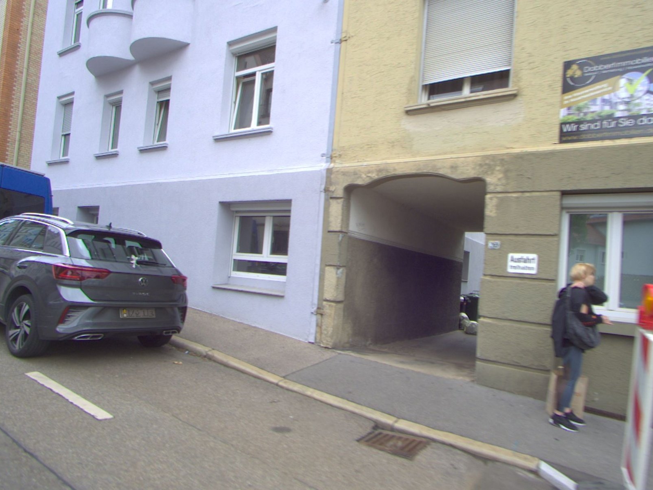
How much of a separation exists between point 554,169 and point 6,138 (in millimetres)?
18009

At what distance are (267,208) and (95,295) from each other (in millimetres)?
3716

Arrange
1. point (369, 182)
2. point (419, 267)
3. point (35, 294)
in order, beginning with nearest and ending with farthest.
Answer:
point (35, 294) < point (369, 182) < point (419, 267)

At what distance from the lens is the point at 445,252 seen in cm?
1071

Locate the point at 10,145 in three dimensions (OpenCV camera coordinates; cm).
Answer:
(-1140, -347, 1553)

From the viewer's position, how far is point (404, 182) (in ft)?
21.2

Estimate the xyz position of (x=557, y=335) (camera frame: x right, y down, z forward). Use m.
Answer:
(2.38, 0.89, 3.97)

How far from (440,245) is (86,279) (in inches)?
319

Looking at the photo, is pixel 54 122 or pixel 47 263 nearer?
pixel 47 263

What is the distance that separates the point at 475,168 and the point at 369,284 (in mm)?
2846

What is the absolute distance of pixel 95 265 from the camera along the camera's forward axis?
4568mm

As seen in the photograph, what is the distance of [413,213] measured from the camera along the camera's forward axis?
888 cm

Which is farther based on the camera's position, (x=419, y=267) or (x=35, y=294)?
(x=419, y=267)

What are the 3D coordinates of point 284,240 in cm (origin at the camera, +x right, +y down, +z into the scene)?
(-126, -14, 1249)

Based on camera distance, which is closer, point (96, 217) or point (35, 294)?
point (35, 294)

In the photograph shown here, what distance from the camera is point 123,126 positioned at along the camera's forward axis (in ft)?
34.4

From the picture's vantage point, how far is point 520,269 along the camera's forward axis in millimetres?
4856

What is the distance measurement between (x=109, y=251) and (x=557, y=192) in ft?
18.4

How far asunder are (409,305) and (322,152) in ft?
12.9

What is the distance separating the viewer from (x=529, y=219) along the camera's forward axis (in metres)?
4.85

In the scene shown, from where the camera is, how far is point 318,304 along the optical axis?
6.57 m

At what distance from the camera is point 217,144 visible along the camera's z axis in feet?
27.8

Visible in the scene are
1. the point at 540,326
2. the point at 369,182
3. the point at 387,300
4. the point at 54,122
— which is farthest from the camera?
the point at 54,122
